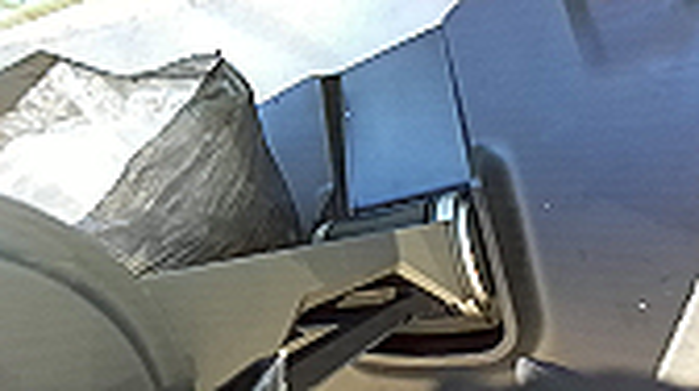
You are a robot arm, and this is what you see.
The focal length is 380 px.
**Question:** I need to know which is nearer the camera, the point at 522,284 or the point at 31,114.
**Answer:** The point at 31,114 sits closer.

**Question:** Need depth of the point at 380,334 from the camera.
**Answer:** Estimated at 9.8 in.

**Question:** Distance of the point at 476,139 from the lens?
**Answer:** About 16.4 in.

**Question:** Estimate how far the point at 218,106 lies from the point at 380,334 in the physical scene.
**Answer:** Straight line: 7.9 in.

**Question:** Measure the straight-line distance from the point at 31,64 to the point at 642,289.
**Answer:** That's roughly 22.3 in.

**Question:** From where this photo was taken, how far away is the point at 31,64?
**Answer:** It's about 12.4 in away.

